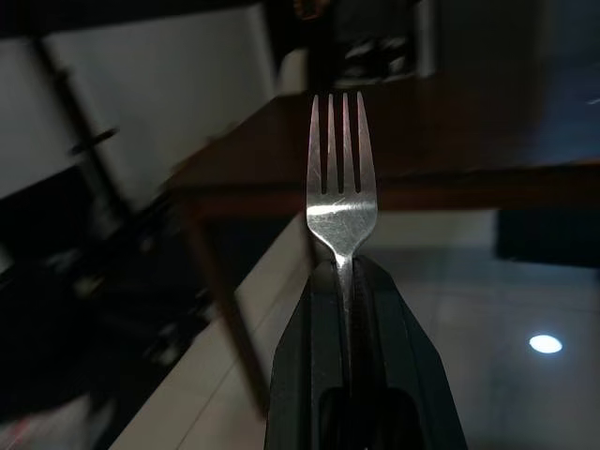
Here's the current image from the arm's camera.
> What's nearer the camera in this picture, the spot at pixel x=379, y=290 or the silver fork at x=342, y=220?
The spot at pixel x=379, y=290
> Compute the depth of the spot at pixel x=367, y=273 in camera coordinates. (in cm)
9.3 cm
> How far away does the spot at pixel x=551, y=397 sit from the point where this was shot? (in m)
0.829 m
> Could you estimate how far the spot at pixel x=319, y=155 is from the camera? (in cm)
13.2 cm
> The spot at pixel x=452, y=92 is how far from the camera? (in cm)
87.9 cm
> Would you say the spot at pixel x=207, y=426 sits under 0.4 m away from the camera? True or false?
False
